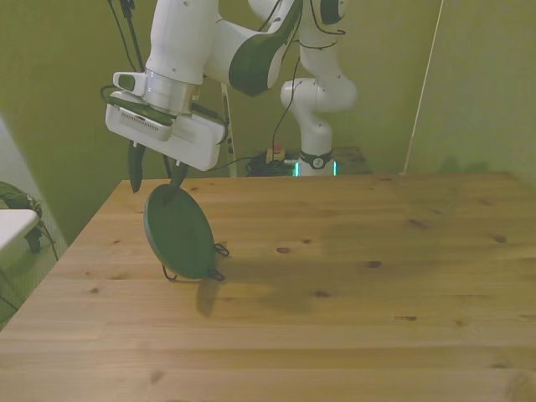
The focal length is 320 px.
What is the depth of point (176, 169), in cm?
55.1
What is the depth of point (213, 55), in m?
0.516
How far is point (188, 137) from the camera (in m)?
0.519
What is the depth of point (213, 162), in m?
0.534
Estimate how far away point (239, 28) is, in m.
0.512
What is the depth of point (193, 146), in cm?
51.9
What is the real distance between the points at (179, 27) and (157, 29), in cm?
3.5
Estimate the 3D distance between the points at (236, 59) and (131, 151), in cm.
23.8
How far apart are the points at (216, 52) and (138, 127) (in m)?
0.176
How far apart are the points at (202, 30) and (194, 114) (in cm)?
12.1
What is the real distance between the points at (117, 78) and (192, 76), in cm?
12.1
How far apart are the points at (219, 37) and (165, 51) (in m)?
0.097
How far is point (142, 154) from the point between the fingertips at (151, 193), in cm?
7.1
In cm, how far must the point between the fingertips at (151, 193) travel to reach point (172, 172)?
7.5
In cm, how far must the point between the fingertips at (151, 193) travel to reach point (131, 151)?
8.2
